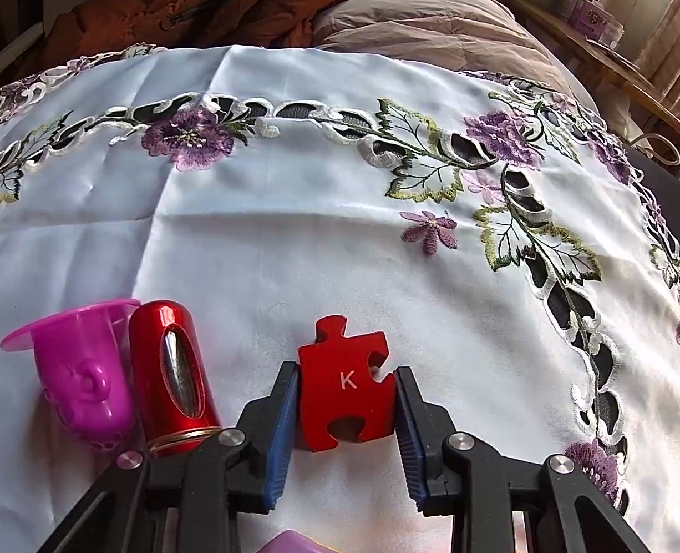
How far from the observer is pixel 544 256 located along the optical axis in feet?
0.540

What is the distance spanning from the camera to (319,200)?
0.526 ft

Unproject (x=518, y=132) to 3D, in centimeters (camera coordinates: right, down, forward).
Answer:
(13.8, -11.3, 22.3)

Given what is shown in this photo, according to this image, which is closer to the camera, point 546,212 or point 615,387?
point 615,387

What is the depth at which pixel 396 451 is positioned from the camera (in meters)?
0.111

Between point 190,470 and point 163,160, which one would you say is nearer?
point 190,470

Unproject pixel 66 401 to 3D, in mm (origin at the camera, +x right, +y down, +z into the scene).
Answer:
(-84, 37, 74)

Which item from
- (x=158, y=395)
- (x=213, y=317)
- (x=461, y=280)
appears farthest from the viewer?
(x=461, y=280)

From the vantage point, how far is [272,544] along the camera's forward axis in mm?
78

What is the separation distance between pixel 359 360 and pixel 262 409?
0.037 m

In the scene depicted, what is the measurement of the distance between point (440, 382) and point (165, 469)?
0.103m

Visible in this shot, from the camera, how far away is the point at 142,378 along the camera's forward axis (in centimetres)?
9.4

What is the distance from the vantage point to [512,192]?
0.187 metres

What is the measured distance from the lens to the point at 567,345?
14.1 cm

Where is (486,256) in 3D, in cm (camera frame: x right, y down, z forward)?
(7.1, -1.0, 15.6)

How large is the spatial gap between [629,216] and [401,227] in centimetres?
22.1

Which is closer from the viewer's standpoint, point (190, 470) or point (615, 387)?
point (190, 470)

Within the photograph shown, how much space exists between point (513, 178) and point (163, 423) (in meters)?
0.224

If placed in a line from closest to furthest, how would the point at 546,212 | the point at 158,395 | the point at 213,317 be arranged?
the point at 158,395 < the point at 213,317 < the point at 546,212

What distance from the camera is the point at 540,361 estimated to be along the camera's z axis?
13.5 cm

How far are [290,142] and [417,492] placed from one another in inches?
6.86

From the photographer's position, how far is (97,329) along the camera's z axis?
0.088m

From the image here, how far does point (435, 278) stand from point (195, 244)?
0.107m
